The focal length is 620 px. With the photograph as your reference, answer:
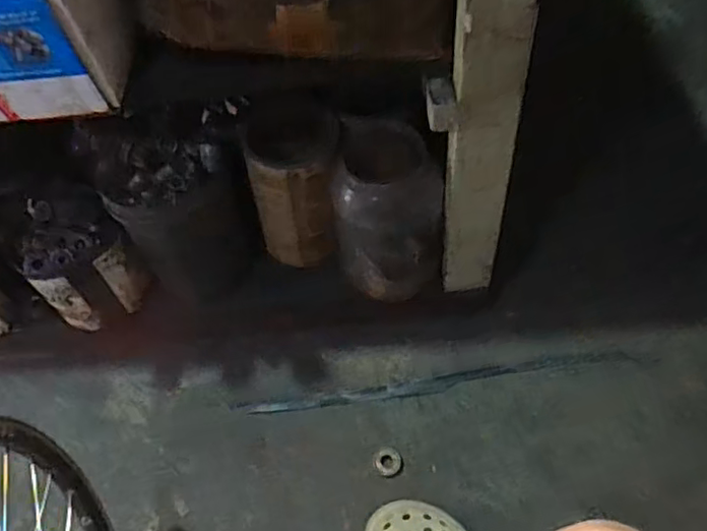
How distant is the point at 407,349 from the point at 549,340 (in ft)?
0.716

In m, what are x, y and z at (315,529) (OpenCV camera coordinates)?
(-0.051, 0.354, 0.837)

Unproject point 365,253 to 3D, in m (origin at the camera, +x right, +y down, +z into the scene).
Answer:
(0.016, -0.016, 0.840)

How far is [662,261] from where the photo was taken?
3.706 feet

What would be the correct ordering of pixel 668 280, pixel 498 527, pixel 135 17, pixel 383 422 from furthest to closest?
pixel 668 280, pixel 383 422, pixel 498 527, pixel 135 17

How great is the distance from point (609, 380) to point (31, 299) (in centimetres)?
88.1

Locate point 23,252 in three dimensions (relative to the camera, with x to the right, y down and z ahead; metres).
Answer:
(-0.438, -0.017, 0.826)

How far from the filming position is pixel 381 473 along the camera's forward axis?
875 mm

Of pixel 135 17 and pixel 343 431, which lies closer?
pixel 135 17

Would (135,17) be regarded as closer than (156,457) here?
Yes

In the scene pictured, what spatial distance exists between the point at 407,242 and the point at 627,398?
40.1 centimetres

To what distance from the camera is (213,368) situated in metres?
0.980

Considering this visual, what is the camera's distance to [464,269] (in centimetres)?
87.6

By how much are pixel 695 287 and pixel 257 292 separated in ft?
2.438

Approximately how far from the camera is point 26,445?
614 mm

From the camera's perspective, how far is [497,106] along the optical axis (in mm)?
638

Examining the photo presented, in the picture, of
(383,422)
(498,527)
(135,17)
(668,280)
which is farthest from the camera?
(668,280)

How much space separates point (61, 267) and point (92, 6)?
1.173 ft

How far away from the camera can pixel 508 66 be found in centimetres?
60.2

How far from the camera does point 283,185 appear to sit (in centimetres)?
80.5

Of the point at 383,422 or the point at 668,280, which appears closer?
the point at 383,422

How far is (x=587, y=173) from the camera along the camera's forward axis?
1.267 m

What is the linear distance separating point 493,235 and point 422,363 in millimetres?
239
